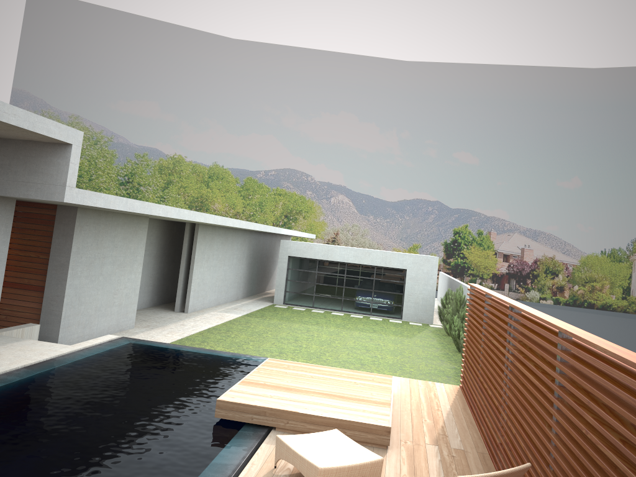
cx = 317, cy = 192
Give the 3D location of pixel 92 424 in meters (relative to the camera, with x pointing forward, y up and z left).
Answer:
(5.81, -2.45, 2.38)

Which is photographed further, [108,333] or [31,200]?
[108,333]

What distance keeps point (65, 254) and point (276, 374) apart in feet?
19.9

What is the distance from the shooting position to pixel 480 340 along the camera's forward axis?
7.63 metres

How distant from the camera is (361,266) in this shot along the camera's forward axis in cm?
2353

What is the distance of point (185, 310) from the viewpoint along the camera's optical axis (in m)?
18.2

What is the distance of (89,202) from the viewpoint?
9268 mm

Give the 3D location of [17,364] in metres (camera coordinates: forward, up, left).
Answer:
(7.73, -2.42, 4.24)

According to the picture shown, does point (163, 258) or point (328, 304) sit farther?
point (328, 304)

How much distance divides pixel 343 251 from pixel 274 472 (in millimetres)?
18527

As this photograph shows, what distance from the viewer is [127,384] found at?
7.37 meters

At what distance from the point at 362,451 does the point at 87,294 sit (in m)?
8.97

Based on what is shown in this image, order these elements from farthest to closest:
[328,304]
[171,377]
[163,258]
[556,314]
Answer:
[556,314]
[328,304]
[163,258]
[171,377]

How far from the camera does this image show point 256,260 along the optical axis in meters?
26.1

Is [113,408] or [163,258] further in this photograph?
[163,258]

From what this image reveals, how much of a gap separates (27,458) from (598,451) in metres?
4.58

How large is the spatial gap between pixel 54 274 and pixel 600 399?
10934 millimetres

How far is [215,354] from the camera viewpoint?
31.8 feet

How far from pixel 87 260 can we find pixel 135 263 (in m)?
2.24

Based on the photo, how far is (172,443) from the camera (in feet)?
18.1

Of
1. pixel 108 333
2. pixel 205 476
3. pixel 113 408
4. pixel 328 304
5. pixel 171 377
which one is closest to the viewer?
pixel 205 476

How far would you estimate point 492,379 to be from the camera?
6395mm

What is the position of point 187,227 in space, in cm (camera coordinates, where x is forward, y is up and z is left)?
(1845, -116, 437)
